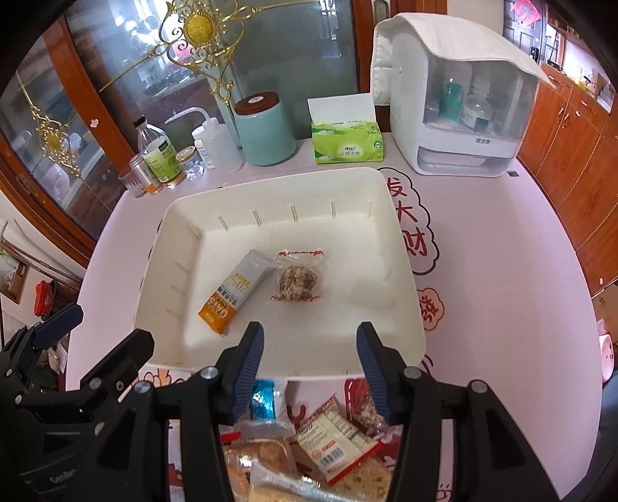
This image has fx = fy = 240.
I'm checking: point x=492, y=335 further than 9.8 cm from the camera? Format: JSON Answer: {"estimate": true}
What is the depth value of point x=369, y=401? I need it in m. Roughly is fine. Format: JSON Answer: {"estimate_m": 0.21}
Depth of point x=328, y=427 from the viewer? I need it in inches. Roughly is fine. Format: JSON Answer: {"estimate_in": 8}
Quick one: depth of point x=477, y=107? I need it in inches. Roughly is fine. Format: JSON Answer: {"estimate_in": 10}
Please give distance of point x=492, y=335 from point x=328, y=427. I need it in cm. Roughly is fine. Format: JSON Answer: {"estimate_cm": 24}
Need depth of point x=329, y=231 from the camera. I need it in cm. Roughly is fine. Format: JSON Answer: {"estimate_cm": 34}
